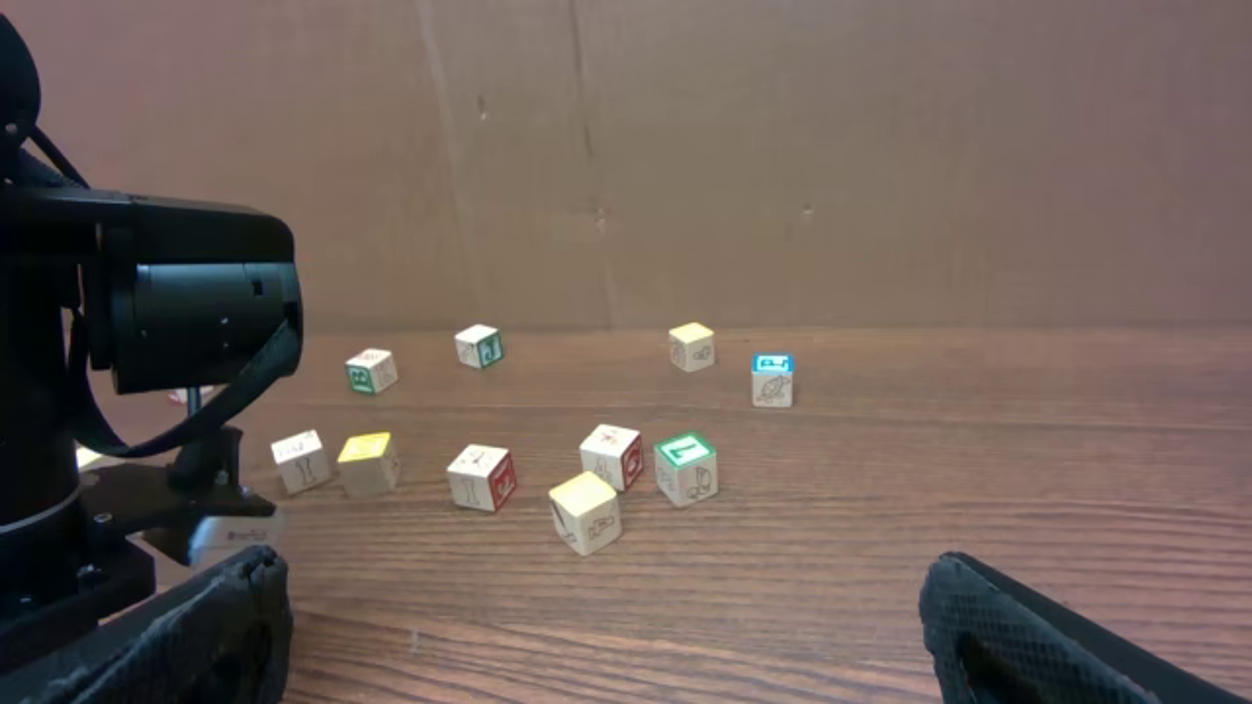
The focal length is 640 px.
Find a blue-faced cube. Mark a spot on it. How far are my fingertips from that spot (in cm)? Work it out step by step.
Where the fingertips would meet: pixel (619, 582), depth ≈ 9.5 cm
Blue-faced cube: pixel (771, 364), depth ≈ 48.0 cm
Ahead = object depth − fingertip depth = 48.0 − 9.5 = 38.5 cm
Right of the fingertips ≈ 11.5 cm
Down from the fingertips ≈ -2.3 cm
Straight-line distance = √(ahead² + right² + down²) = √(38.5² + 11.5² + (-2.3)²) = 40.2 cm
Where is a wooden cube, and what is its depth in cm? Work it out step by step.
Location: (583, 497)
Edge pixels: (569, 482), (605, 545)
Apparent span = √((605 − 569)² + (545 − 482)²) = 73 px
True span ≈ 4.1 cm
Depth = focal length × true span ÷ apparent span = 640 × 4.1 ÷ 73 = 35.9 cm
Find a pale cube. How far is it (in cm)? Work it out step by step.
Location: (480, 470)
Edge pixels: (448, 473), (515, 482)
Apparent span = √((515 − 448)² + (482 − 473)²) = 68 px
True span ≈ 4.4 cm
Depth = focal length × true span ÷ apparent span = 640 × 4.4 ÷ 68 = 41.4 cm
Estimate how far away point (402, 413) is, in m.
0.537
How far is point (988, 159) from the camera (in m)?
0.524
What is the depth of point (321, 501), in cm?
43.4
